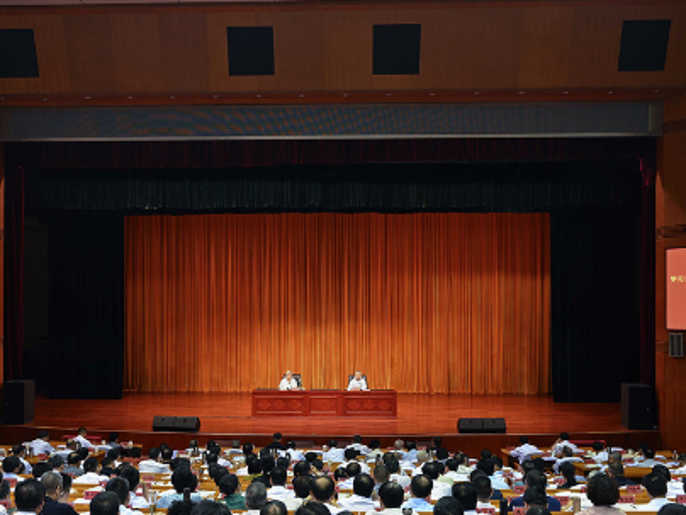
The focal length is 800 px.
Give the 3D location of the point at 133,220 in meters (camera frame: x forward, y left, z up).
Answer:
(16.80, 4.44, 0.79)

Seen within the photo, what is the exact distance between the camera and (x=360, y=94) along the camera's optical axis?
1136 cm

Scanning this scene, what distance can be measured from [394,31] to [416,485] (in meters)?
7.14

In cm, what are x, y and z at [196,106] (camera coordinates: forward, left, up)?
(1185, 219, 225)

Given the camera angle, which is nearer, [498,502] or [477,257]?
[498,502]

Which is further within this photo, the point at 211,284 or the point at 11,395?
the point at 211,284

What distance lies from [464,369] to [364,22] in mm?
8396

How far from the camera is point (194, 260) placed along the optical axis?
17.0 m

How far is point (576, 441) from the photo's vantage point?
36.7ft

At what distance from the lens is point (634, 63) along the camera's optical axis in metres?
11.0

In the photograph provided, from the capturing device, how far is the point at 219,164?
12.5 metres

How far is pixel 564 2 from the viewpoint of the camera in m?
10.4

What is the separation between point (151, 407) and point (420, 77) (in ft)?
24.8

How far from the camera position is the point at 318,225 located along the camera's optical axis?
17.1 m

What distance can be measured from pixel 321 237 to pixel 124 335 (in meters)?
4.66

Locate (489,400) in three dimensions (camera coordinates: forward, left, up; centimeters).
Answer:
(1554, -285, -277)

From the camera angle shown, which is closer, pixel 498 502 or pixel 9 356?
pixel 498 502

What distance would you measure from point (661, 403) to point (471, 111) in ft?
16.6

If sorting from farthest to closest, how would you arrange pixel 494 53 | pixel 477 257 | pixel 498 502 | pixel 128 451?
pixel 477 257
pixel 494 53
pixel 128 451
pixel 498 502

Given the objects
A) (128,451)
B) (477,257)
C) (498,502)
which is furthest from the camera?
(477,257)

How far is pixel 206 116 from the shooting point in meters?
11.8

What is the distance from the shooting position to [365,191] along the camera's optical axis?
44.1ft

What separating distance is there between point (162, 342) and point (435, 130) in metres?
8.15
